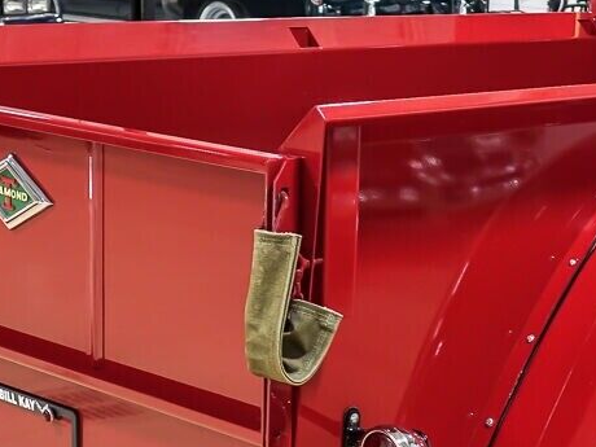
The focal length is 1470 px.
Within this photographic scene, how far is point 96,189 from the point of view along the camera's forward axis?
2.29m

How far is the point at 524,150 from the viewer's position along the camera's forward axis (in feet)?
7.48

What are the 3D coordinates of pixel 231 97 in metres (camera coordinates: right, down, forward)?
(-0.15, -0.29, 3.46)

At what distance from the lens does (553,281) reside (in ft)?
7.79

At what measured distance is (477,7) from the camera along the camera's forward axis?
11.5m

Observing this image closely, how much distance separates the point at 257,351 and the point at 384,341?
0.79 feet

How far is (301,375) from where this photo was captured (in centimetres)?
197

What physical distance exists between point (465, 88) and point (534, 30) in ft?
1.55

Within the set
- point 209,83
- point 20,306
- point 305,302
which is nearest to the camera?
point 305,302

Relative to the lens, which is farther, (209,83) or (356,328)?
(209,83)

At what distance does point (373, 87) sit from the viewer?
383 cm

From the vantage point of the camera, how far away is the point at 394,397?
215 centimetres

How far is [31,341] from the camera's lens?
8.09 ft

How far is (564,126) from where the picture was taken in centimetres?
233

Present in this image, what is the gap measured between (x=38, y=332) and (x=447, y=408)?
70cm

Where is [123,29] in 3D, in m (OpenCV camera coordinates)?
(-0.40, -0.45, 3.47)

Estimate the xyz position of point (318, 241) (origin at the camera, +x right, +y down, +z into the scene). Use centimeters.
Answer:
(3, 2, 199)

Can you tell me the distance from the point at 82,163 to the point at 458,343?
0.65 m

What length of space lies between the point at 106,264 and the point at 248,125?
1.23m

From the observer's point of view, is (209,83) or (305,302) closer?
(305,302)

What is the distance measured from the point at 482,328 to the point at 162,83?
1.28 meters

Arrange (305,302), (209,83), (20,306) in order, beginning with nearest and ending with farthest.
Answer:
(305,302) → (20,306) → (209,83)

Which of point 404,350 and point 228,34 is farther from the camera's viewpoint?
point 228,34
